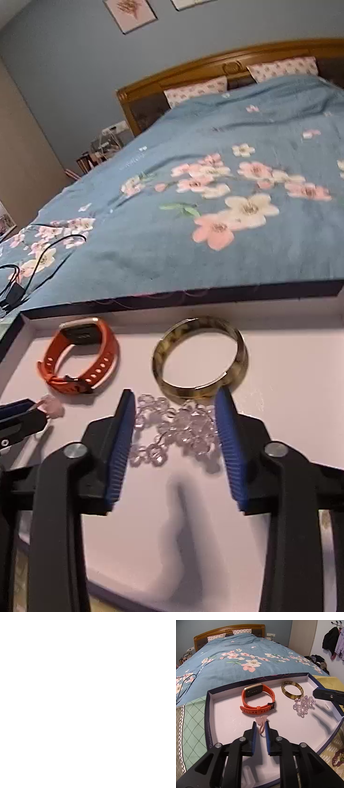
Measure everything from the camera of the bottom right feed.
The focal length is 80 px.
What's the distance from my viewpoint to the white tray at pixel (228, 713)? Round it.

0.15 m

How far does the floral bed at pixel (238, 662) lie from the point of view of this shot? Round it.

0.38 m

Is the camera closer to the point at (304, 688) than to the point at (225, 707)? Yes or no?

No

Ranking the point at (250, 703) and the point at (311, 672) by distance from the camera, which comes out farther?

The point at (311, 672)

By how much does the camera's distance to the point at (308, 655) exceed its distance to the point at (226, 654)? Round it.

0.95 m

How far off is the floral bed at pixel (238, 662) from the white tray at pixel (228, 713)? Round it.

0.34 m

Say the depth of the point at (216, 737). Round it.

0.11 m

